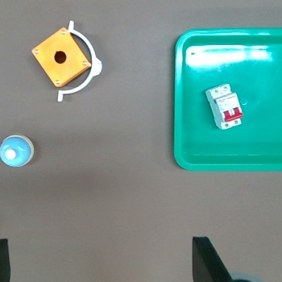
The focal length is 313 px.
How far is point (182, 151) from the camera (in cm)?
59.5
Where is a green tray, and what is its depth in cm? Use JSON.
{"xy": [264, 164], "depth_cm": 59.0}
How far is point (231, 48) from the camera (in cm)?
58.8
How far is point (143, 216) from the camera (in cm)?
64.1
